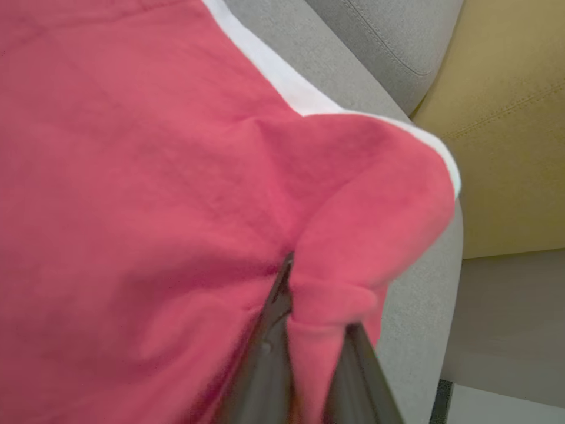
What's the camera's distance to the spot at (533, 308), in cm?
41.8 centimeters
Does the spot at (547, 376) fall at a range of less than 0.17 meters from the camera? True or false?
false
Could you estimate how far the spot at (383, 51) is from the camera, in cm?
39.5 centimeters
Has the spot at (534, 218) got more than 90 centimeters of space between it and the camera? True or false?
false
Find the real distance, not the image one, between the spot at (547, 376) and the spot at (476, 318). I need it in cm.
12.8 centimeters
